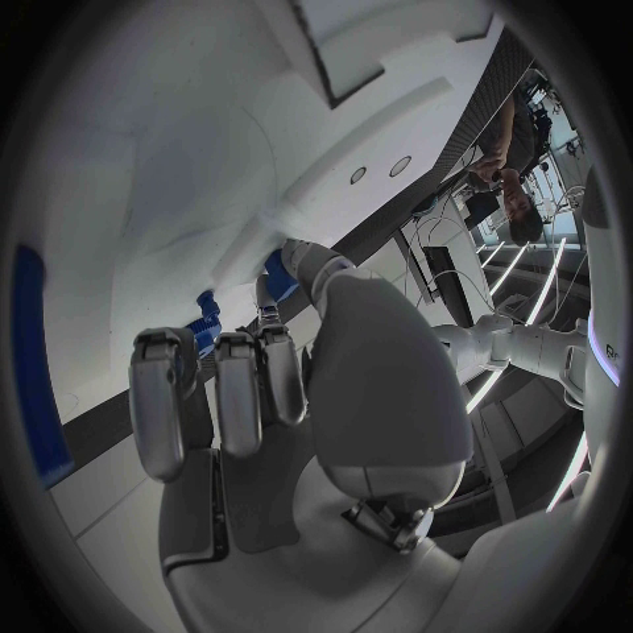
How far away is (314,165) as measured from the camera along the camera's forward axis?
0.269ft

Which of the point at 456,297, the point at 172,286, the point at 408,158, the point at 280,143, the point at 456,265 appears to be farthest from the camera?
the point at 456,265

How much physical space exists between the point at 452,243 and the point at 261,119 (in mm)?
1442

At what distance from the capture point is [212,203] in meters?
0.064

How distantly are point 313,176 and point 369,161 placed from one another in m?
0.039

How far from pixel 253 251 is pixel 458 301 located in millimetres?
698

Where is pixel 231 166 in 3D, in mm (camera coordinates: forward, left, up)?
(55, 30, 46)

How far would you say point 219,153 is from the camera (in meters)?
0.047

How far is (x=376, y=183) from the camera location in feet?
0.418

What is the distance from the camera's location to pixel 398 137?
0.262 feet

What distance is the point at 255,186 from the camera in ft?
0.237

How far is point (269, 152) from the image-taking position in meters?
0.061

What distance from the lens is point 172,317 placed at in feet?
0.351

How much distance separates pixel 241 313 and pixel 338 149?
20.2 centimetres

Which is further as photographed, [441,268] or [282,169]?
[441,268]

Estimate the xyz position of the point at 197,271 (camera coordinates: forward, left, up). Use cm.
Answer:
(9.2, 6.7, 2.1)

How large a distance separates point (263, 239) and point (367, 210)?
0.133m

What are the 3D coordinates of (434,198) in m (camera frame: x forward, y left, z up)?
(0.423, -0.375, 0.286)

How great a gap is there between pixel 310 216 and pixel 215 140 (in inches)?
3.31

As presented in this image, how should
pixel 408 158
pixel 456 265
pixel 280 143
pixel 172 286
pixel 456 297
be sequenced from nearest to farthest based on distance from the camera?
pixel 280 143 < pixel 172 286 < pixel 408 158 < pixel 456 297 < pixel 456 265

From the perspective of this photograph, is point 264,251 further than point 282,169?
Yes

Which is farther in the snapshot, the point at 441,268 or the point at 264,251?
the point at 441,268

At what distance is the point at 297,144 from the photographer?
65 mm
